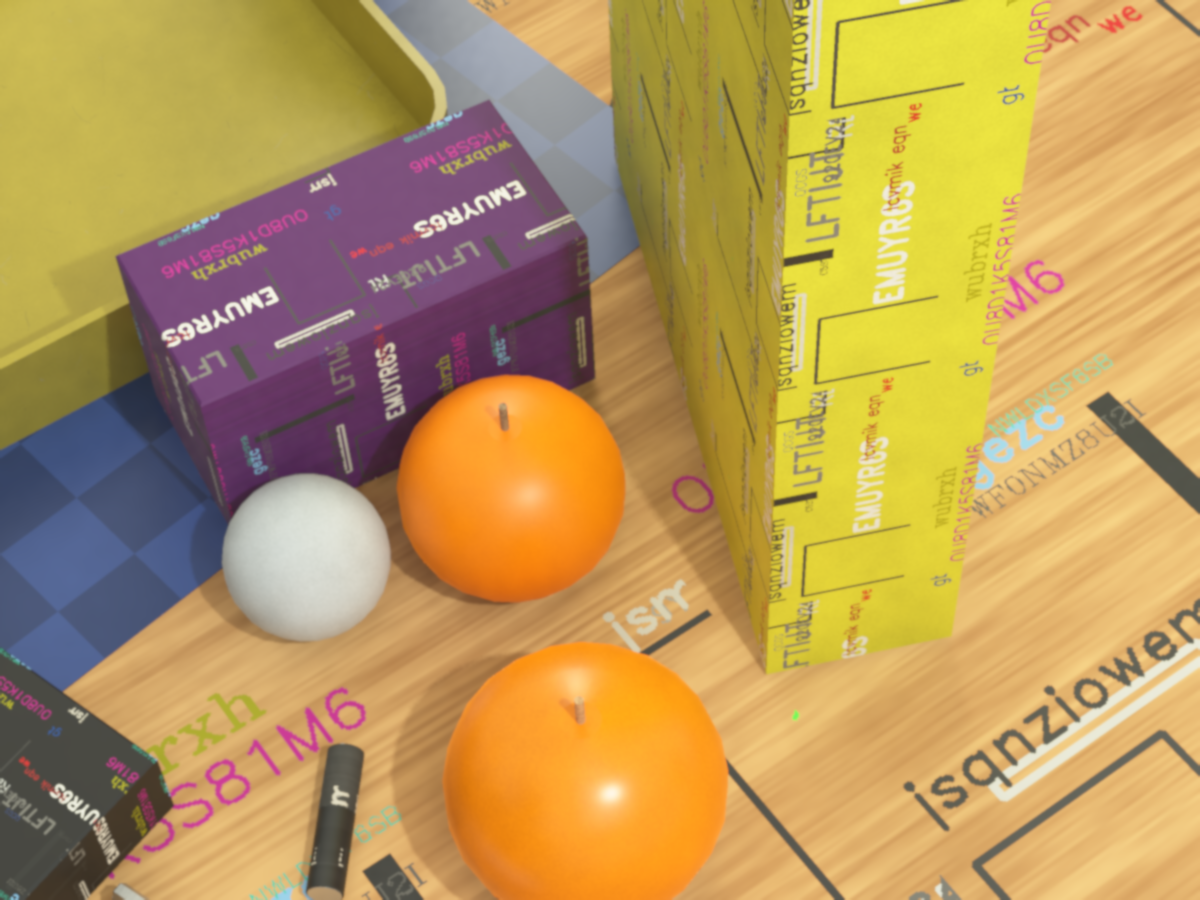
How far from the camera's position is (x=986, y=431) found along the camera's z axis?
775 millimetres

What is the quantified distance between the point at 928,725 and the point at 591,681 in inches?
4.62

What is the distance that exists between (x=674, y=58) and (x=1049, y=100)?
0.22 meters

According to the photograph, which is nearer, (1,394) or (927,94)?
(927,94)

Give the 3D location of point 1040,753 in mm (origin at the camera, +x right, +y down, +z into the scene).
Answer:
(123, 85, 711)

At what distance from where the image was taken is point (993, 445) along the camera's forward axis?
772 millimetres

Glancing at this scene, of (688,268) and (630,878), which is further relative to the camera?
(688,268)

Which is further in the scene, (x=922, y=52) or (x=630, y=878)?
(x=630, y=878)

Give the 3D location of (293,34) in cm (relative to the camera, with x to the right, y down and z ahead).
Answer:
(-10.6, -14.4, 87.7)

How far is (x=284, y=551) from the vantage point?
0.70 m

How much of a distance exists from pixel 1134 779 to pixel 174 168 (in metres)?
0.37

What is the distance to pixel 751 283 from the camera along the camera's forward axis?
2.044 feet

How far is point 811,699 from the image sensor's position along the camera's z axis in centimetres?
72.3

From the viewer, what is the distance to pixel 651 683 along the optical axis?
0.66 metres

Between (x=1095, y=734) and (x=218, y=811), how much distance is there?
0.25 metres

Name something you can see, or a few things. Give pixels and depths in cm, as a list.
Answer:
- box [360, 305]: 72.1 cm

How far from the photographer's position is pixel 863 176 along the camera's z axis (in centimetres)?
55.7

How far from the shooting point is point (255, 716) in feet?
2.38
